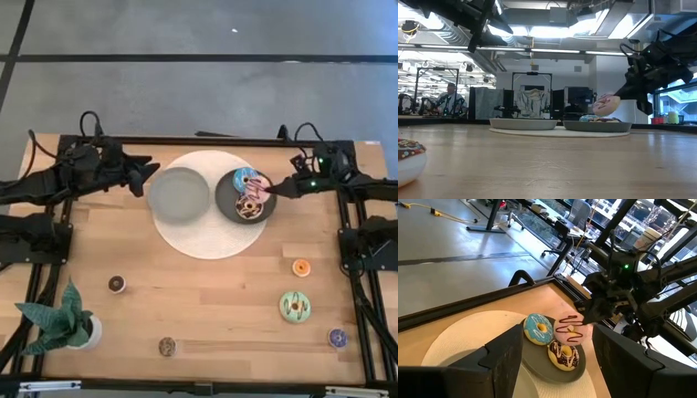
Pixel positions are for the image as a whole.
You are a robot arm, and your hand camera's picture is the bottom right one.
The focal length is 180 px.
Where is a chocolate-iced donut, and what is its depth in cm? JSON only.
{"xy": [563, 355], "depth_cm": 42.5}
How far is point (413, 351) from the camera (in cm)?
30.8
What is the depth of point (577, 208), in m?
2.912
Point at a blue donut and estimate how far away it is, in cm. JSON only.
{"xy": [538, 330], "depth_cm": 43.7}
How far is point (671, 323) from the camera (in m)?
0.828
